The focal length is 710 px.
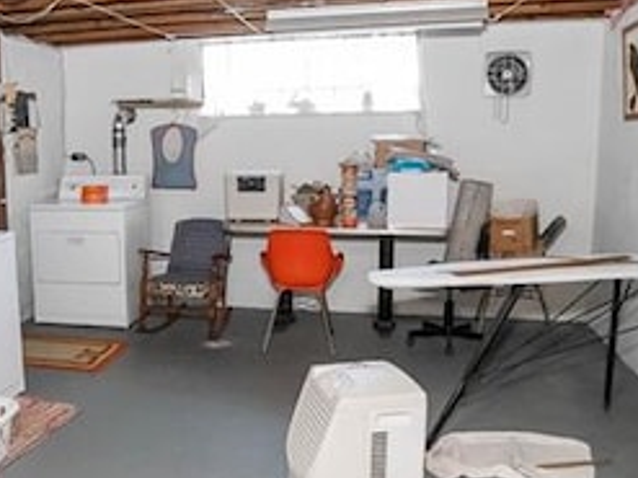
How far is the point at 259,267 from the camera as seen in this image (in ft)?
19.4

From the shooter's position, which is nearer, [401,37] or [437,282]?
[437,282]

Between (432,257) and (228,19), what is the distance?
2.43 m

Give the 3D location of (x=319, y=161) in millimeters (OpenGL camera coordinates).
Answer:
(-56, 615, -5774)

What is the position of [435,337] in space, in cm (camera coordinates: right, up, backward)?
(74, -69, -517)

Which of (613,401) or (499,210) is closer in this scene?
(613,401)

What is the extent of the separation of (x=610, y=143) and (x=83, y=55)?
13.4ft

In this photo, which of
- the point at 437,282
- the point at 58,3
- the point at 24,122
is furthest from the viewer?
the point at 24,122

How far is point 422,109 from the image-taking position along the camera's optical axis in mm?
5695

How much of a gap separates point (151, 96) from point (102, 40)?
610 millimetres

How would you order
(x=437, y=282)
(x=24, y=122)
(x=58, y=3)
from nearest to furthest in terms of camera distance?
(x=437, y=282) < (x=58, y=3) < (x=24, y=122)

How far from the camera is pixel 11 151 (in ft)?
16.2

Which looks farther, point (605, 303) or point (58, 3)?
point (605, 303)

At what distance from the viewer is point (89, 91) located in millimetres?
5853

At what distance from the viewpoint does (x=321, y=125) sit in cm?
574

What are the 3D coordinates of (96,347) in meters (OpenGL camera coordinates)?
(-1.54, -0.75, -4.61)

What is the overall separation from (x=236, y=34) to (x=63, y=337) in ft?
8.80

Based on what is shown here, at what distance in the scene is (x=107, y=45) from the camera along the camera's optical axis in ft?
18.9

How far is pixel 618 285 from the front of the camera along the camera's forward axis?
4.04 meters

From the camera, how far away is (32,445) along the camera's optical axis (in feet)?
10.2

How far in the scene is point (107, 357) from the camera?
174 inches

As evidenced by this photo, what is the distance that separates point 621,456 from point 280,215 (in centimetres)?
285

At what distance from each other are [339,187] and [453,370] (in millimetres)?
1796
